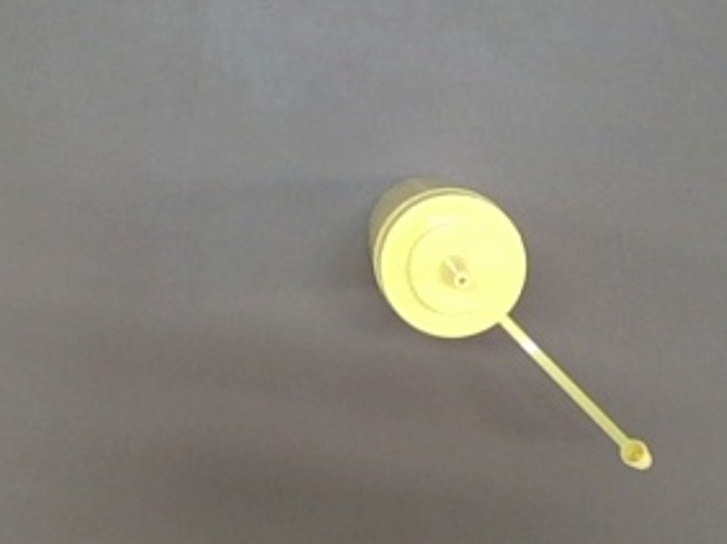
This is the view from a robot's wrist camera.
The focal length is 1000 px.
distant one of the yellow bottle at (449, 266), the surface at (529, 202): the surface at (529, 202)
est. distance the yellow bottle at (449, 266) to the surface at (259, 50): 22 centimeters
the surface at (246, 91) depth (from camera): 57 centimeters
the surface at (478, 161) depth from viewpoint: 58 centimeters
depth at the surface at (11, 398): 59 centimeters
